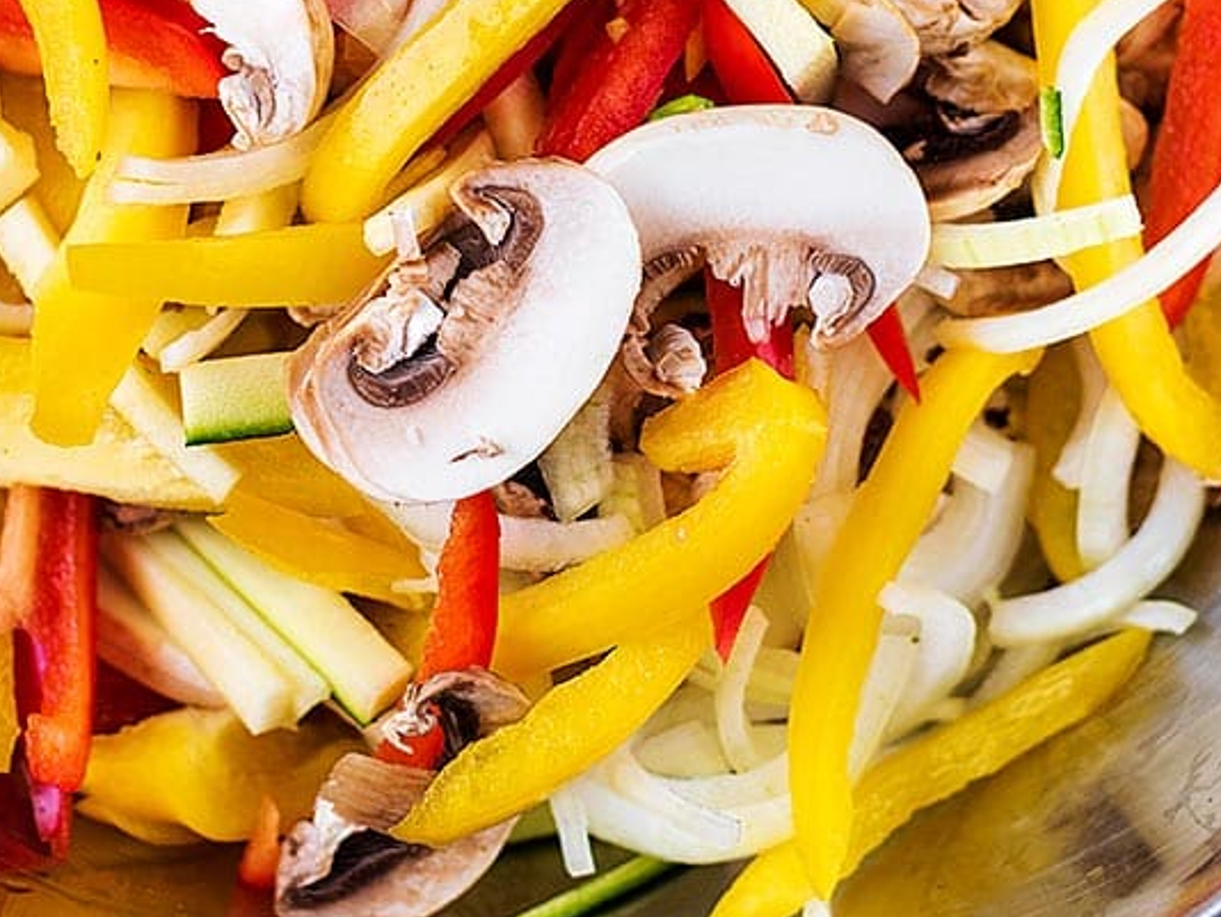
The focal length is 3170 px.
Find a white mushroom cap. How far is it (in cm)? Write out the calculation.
Position in the image: (476, 335)
Endpoints: (339, 472), (618, 197)
Size in pixels = √((618 − 339)² + (472 − 197)²) = 392 px
Actual size ≈ 4.9 cm
Depth = focal length × actual size / size in pixels = 3170 × 4.9 / 392 = 39.6 cm
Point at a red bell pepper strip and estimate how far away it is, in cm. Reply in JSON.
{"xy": [1217, 46], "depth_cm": 41.7}
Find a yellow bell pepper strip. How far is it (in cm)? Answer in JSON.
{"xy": [1100, 154], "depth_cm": 41.2}
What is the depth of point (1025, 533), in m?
0.442
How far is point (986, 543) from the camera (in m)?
0.432
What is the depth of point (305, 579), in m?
0.415
